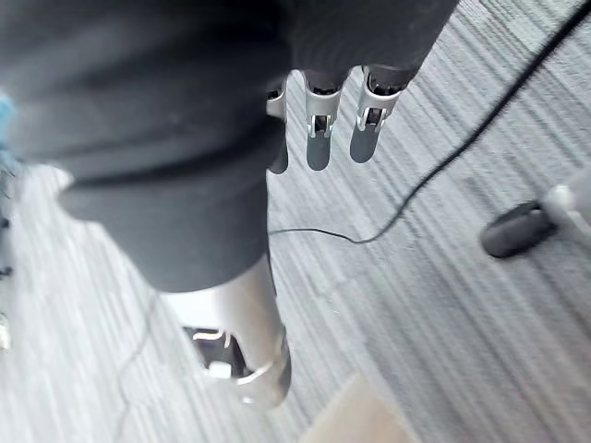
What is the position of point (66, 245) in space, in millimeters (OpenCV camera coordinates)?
(-1074, 72, 1362)

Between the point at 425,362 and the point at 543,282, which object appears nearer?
the point at 543,282

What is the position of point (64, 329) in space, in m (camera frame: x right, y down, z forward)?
(-1.119, 0.497, 1.403)

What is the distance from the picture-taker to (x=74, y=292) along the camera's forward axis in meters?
1.330

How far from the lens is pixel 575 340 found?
444 mm

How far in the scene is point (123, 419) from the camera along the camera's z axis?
114.7 cm

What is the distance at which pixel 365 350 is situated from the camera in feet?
2.077

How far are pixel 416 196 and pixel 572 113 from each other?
0.265 metres

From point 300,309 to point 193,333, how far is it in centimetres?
64.4

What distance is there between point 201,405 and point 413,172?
93.3 cm

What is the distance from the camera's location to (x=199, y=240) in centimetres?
6.1

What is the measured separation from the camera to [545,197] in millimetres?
461

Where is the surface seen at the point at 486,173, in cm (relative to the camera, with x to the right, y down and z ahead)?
(36.4, -10.6, 51.2)

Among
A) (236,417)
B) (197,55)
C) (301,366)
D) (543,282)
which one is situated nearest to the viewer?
(197,55)

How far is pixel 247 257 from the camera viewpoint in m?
0.085

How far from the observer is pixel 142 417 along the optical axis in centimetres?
107.5

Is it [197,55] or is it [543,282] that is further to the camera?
[543,282]

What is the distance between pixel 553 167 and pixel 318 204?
1.435ft

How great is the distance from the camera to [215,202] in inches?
1.91

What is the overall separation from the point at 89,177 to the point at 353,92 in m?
0.703

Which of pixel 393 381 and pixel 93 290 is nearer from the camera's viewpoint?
pixel 393 381

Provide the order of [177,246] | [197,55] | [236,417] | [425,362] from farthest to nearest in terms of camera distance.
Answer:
[236,417] → [425,362] → [177,246] → [197,55]

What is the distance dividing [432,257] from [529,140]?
25.7 centimetres
